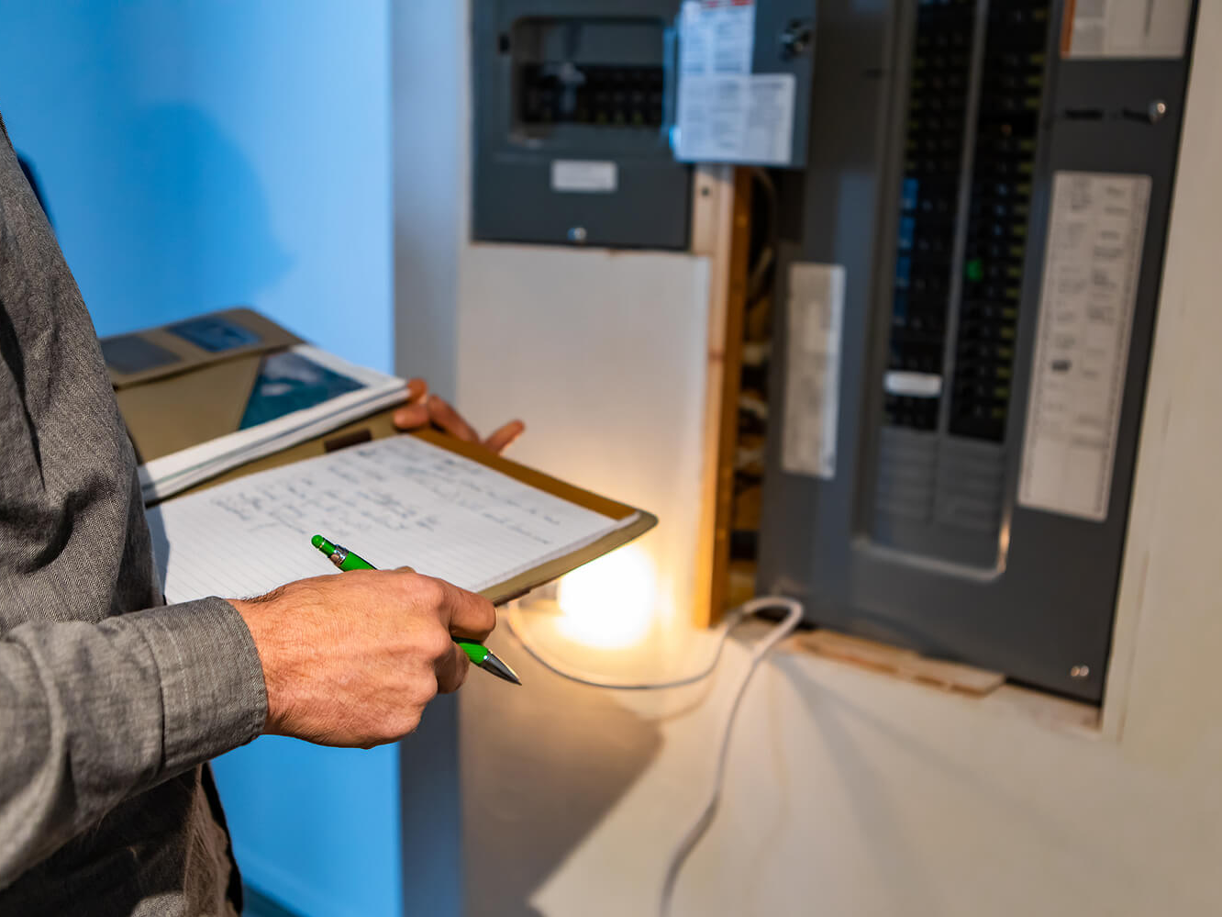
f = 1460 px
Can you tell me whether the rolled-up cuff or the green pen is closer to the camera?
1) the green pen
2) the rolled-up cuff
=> 2)
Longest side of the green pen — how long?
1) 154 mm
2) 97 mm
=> 1)
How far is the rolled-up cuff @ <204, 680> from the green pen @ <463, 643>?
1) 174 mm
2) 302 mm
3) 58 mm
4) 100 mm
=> 1)
